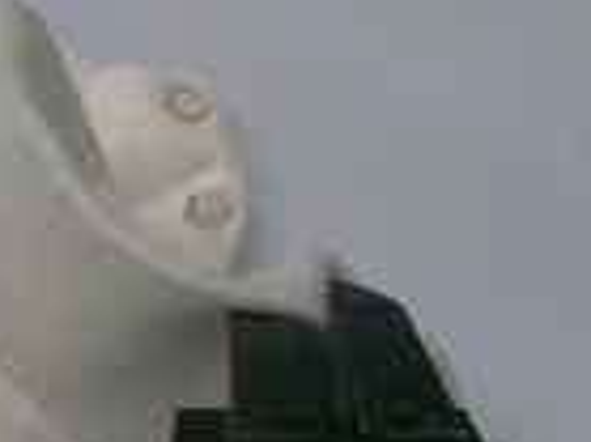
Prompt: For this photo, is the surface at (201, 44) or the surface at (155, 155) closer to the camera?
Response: the surface at (155, 155)

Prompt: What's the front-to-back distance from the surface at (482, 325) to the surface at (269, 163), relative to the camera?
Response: 0.035m

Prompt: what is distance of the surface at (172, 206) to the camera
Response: 0.249m

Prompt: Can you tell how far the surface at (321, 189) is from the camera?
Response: 0.260m

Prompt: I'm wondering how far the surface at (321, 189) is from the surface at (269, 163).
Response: 0.017m

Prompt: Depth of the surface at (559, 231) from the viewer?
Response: 0.254m

